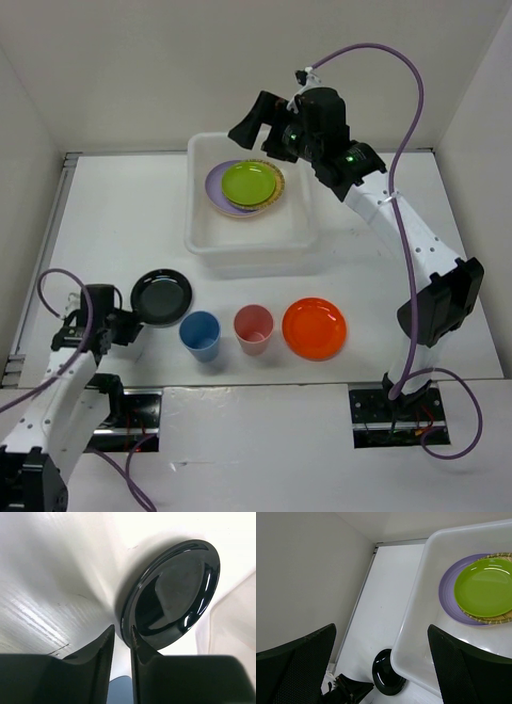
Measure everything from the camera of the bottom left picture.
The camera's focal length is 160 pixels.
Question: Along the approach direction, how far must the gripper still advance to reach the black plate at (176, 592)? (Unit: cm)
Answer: roughly 5.4 centimeters

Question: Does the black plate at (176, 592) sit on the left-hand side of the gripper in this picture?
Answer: no

